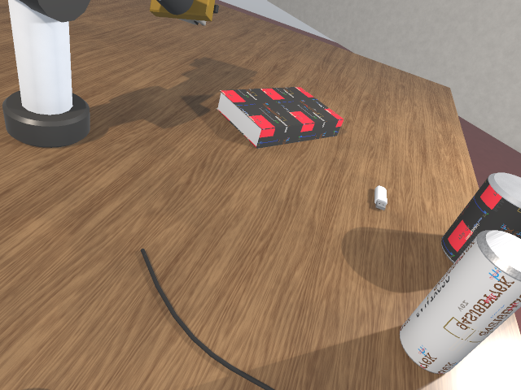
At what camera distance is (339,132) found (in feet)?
2.243

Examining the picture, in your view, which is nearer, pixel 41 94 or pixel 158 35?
pixel 41 94

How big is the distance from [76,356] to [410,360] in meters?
0.279

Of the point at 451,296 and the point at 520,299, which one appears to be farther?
the point at 451,296

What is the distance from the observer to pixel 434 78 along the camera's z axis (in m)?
3.631

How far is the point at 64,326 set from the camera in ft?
0.959

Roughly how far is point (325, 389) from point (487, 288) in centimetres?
14.5

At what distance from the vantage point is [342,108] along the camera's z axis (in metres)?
0.777

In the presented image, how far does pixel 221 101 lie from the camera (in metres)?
0.624

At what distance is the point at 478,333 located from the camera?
0.300 meters

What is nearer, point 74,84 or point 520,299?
point 520,299

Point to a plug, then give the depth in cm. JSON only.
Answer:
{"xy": [380, 197], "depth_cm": 53.0}

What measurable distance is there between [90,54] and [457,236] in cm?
65.1

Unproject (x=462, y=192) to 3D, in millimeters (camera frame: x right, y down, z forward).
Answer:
(330, -5, 627)

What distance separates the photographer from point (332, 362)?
0.325m

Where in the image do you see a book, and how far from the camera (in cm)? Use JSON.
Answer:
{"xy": [278, 115], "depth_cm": 59.7}

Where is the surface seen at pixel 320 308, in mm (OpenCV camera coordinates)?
(57, 108, 367)

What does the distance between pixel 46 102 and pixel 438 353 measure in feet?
1.537

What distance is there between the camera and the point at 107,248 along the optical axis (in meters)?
0.359
